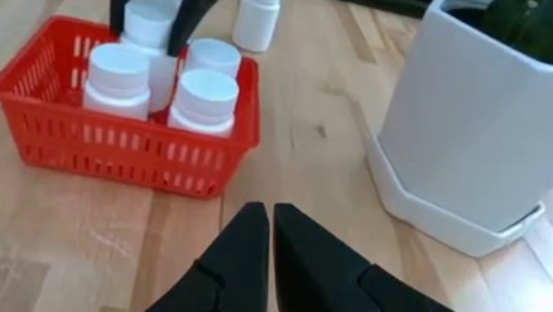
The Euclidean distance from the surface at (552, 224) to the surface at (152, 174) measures 12.5 inches.
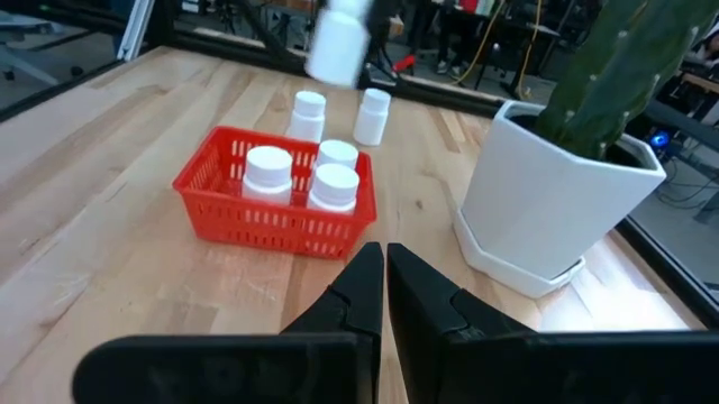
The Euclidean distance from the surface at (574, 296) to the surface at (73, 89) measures 24.8 inches.
